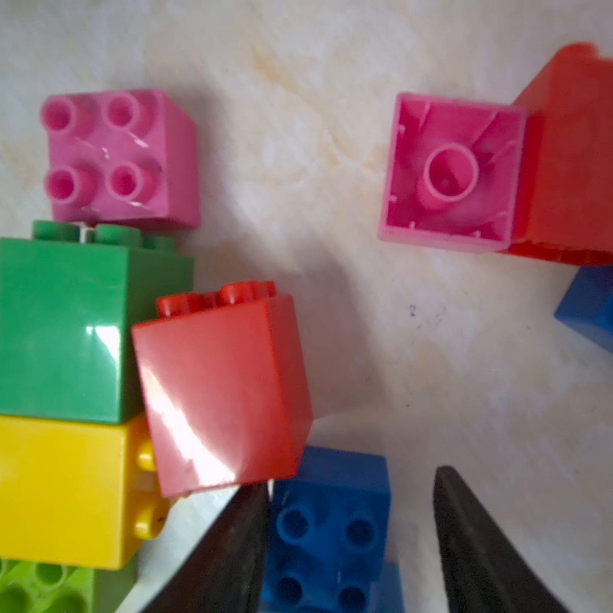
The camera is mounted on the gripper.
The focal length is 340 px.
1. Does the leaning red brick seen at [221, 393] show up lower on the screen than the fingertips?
No
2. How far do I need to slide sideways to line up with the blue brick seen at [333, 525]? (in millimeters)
Left by 5 millimetres
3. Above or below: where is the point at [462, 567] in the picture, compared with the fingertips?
Below
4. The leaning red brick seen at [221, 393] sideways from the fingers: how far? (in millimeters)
Left by 31 millimetres
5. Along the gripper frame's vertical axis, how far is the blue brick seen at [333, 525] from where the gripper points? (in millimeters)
Down by 3 millimetres
